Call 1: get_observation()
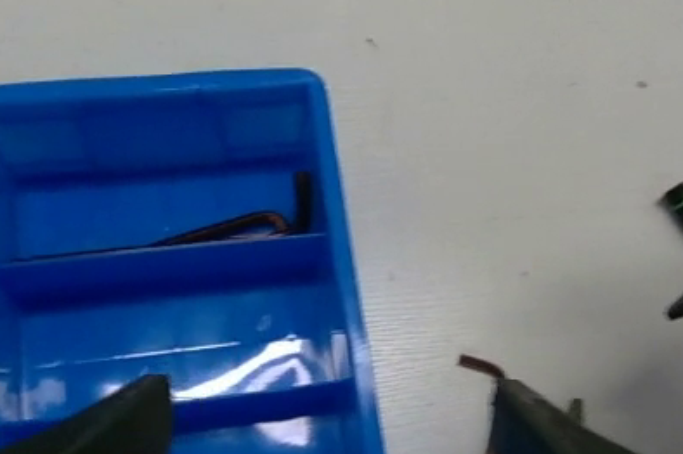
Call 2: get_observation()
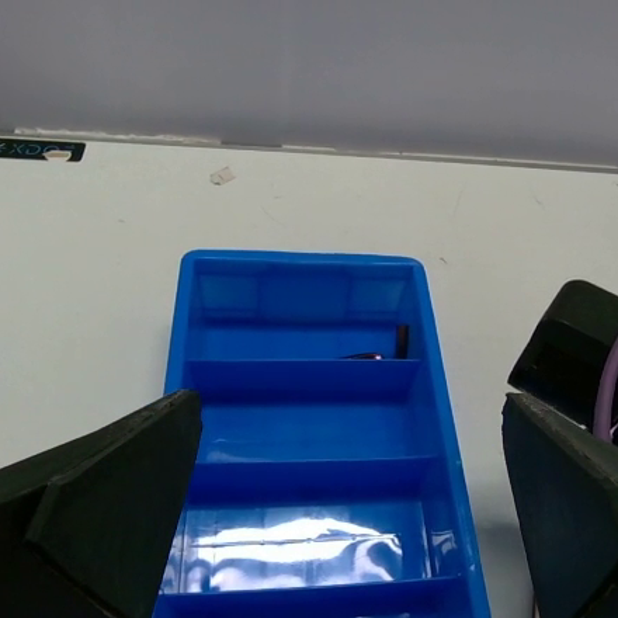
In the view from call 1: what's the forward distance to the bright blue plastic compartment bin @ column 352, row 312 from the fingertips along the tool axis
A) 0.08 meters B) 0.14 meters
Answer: B)
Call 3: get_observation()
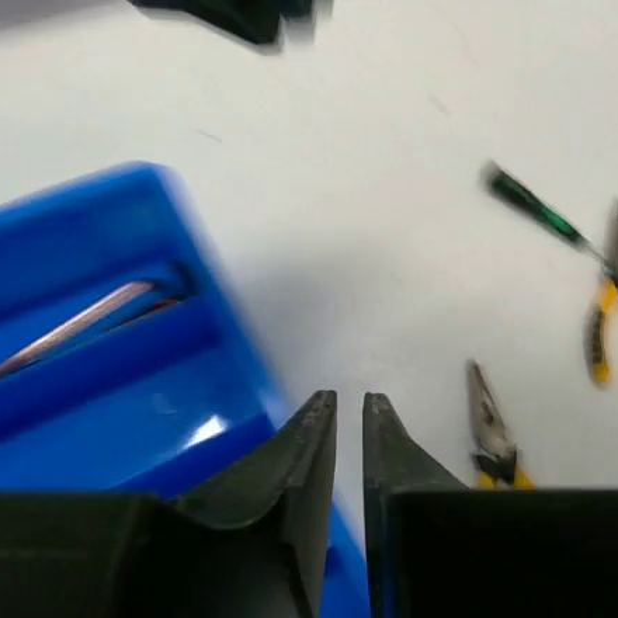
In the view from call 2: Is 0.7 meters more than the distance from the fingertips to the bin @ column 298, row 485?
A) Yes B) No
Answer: A)
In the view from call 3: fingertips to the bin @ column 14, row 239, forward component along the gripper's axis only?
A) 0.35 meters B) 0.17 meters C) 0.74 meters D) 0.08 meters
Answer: B)
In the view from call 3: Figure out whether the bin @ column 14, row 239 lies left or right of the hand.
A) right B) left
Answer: B)
